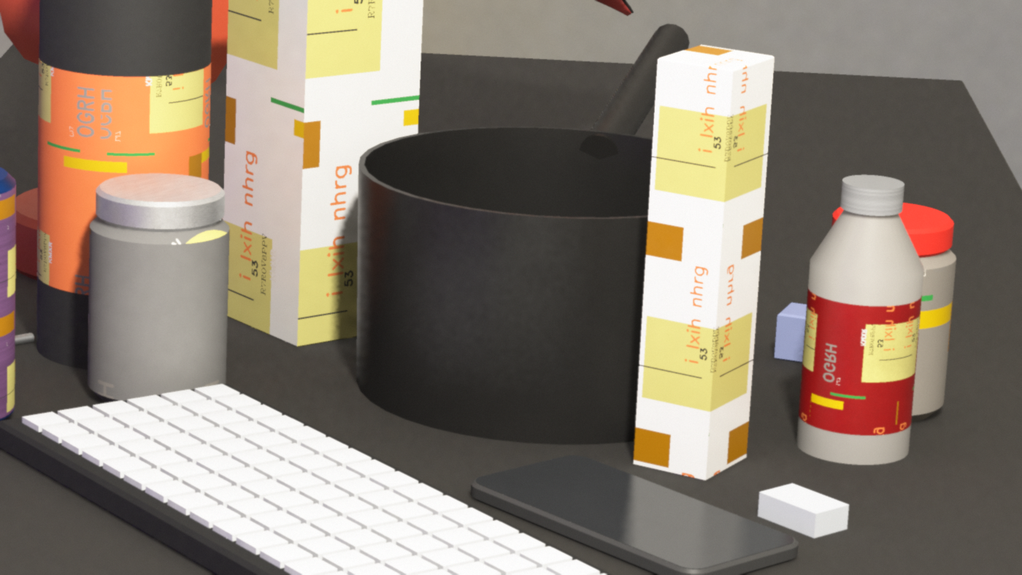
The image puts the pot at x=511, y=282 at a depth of 1.56 metres.
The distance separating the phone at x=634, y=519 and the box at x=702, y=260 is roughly 0.13 metres.
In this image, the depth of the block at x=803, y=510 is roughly 1.47 metres.
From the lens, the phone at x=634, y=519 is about 1.46 metres away.
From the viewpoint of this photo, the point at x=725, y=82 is 1.49 metres away.
